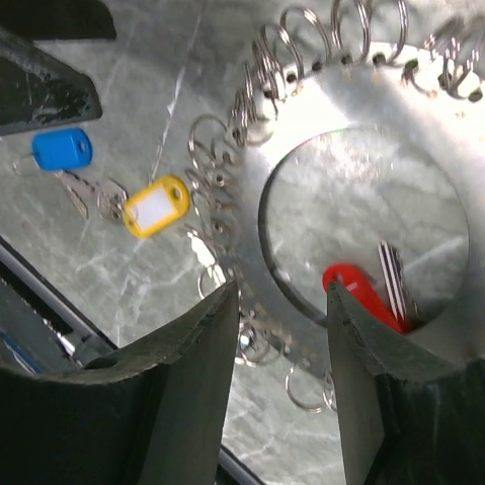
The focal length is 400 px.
With pixel x growing to the right, is the x of the blue key located at (63,150) minus the x of the yellow-tagged key located at (156,208) positive or negative?
=> negative
A person stands opposite the camera, facing it. Is 'reach left from the yellow-tagged key located at (156,208)' the right advice for getting the blue key located at (63,150)?
=> no
